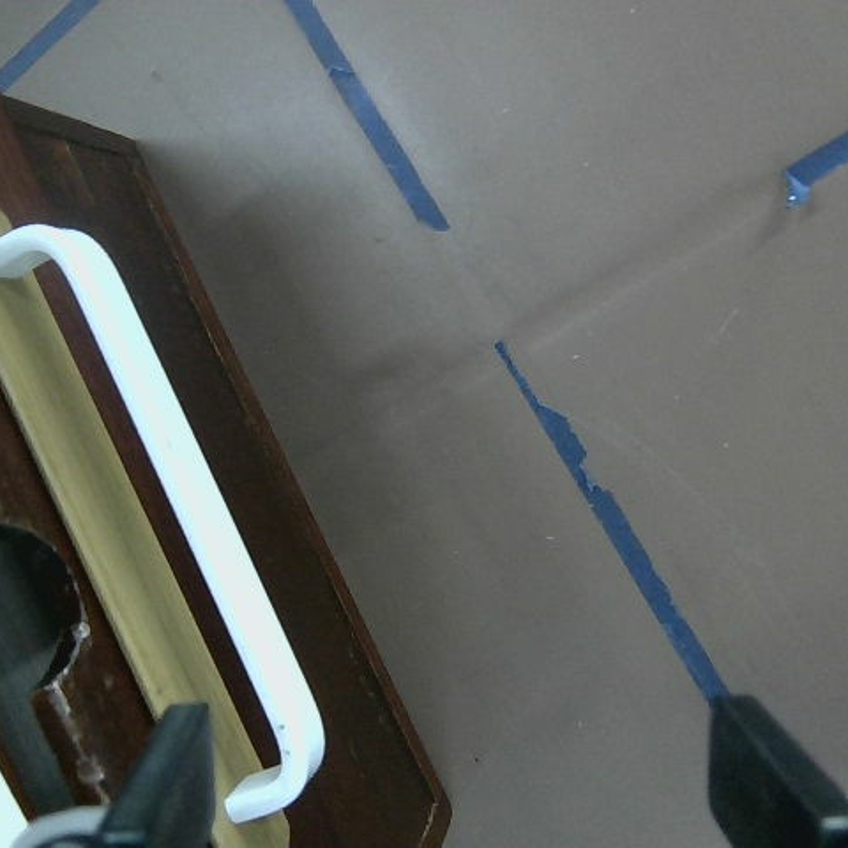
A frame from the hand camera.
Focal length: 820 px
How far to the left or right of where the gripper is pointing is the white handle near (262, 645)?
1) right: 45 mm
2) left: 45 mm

2)

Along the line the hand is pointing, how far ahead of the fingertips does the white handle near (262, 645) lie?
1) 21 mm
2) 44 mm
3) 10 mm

2)

